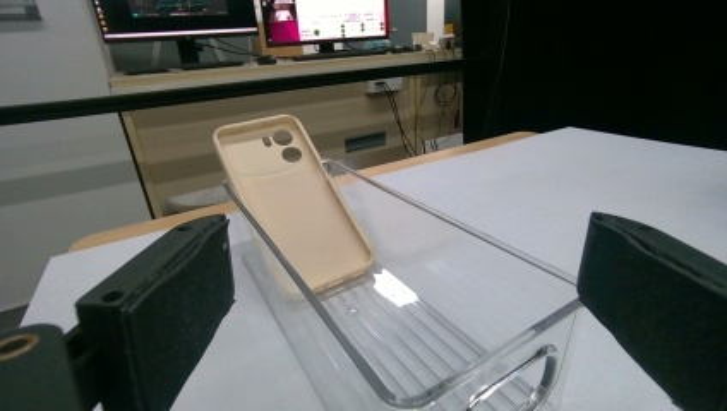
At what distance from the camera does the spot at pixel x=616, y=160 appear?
Somewhere near 51.7 cm.
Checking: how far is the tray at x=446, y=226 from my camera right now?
Its depth is about 21.5 cm.
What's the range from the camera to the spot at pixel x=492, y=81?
Maybe 151.4 cm.
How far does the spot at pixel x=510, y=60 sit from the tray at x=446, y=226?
Roughly 147.4 cm.
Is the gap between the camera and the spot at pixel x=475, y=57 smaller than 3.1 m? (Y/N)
Y.
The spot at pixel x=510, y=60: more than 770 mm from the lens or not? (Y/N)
Y.
